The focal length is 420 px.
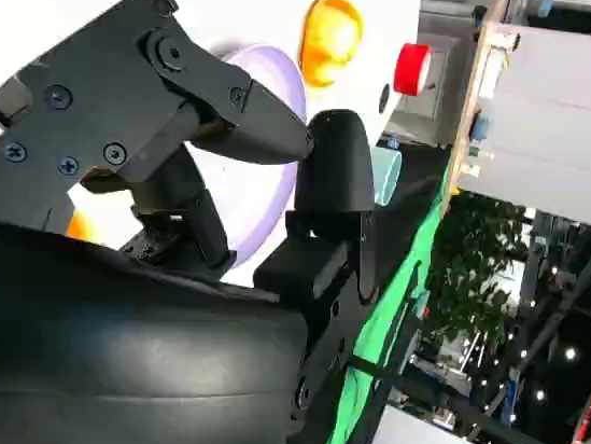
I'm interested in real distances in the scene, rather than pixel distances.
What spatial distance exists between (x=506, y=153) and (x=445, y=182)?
1275 mm

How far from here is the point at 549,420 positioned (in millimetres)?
5071

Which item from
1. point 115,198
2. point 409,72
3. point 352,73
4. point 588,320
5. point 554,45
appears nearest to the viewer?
point 115,198

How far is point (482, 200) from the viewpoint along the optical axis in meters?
3.64

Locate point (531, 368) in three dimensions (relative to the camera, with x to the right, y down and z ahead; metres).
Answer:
(2.980, 1.850, 5.169)

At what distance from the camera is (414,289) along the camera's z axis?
138.7 centimetres

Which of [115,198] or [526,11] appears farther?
[526,11]

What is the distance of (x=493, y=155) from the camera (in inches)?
89.80

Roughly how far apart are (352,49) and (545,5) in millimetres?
2265

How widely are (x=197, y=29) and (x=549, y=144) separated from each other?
2.29 metres

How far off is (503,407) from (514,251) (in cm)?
235.6

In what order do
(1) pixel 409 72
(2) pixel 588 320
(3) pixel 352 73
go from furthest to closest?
(2) pixel 588 320 > (1) pixel 409 72 > (3) pixel 352 73

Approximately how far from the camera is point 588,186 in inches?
87.27

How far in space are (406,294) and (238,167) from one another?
940 mm

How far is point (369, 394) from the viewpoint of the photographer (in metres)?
1.07

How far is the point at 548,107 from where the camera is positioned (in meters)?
1.96

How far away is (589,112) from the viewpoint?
1913 millimetres

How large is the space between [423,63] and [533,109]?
1.52m

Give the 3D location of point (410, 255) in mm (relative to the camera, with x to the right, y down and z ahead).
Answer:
(296, 87, 1074)

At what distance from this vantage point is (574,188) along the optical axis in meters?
2.26

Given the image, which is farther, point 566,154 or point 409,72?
point 566,154

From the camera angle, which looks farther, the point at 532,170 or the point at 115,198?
the point at 532,170

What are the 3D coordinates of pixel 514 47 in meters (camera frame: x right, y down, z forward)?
(0.962, -0.768, 1.799)
